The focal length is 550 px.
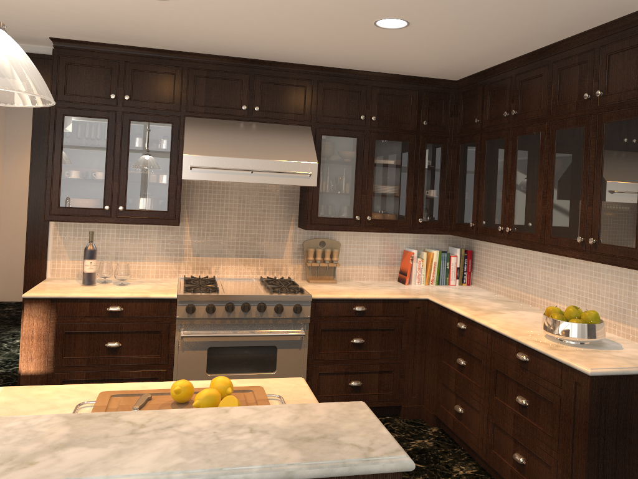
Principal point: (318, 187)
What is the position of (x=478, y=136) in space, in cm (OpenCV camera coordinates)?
(119, -38, 411)

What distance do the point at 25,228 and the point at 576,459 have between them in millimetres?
6926

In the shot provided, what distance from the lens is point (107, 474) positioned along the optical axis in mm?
1018

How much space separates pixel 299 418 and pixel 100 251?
10.6ft

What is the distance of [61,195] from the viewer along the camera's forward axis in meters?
3.79

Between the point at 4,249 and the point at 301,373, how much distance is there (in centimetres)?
519

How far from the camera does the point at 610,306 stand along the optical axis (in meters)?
3.16

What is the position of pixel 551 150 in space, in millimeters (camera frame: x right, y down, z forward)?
(1385, -220, 3283)

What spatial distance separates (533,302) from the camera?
12.6 ft

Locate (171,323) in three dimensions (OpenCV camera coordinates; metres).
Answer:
(-0.98, 0.90, 3.66)

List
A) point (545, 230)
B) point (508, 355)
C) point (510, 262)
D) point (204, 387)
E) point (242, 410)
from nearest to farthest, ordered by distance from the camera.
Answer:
point (242, 410) < point (204, 387) < point (508, 355) < point (545, 230) < point (510, 262)

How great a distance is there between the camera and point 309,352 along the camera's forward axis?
388 cm

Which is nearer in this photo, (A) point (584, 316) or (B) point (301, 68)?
(A) point (584, 316)

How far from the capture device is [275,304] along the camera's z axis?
12.4 ft

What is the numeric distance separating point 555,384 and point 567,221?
916 mm

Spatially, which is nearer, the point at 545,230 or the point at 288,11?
the point at 288,11

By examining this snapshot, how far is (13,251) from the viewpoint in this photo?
283 inches

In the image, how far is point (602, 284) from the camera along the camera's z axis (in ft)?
10.6

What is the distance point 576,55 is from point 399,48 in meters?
1.05

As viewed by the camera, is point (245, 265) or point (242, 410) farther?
point (245, 265)

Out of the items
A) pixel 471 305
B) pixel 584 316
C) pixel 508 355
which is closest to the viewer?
pixel 584 316

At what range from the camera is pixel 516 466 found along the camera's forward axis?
2968 millimetres

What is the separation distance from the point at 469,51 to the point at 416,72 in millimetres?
722
